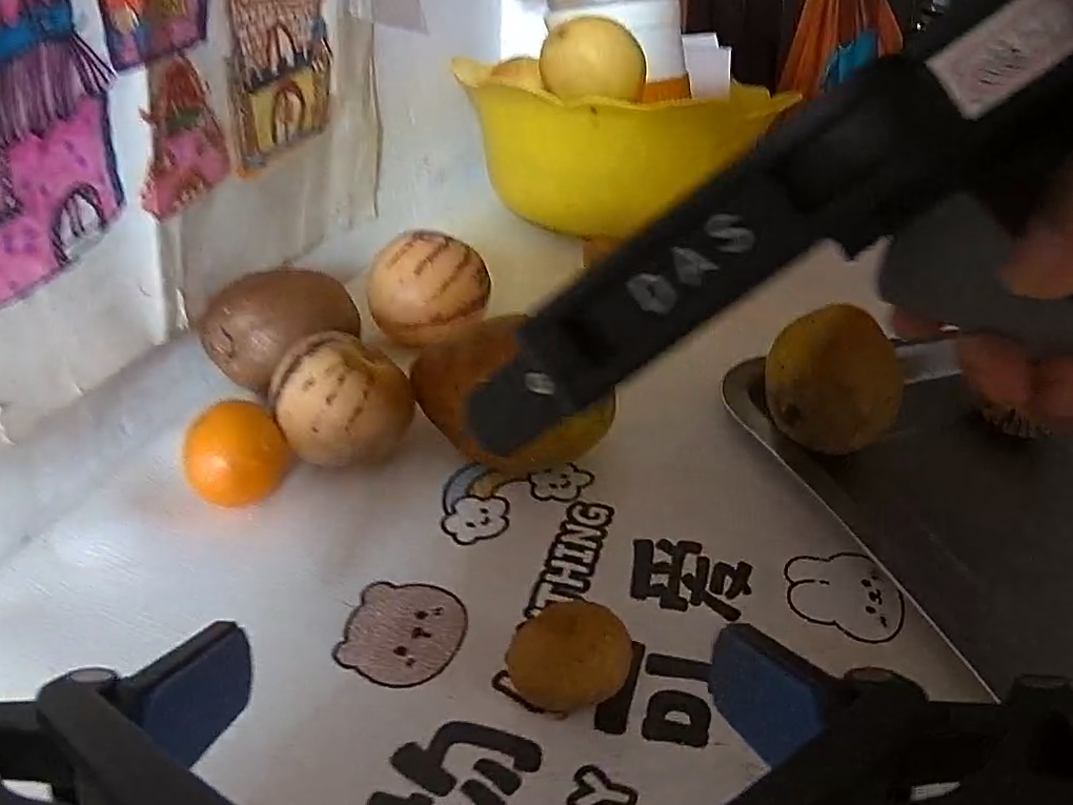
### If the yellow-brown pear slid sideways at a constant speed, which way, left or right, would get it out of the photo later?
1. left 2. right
1. left

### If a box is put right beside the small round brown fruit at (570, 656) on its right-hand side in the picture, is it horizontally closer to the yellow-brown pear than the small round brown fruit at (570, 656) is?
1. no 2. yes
2. yes

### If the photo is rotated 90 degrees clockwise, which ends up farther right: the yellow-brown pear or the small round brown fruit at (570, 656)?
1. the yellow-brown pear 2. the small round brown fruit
1. the yellow-brown pear

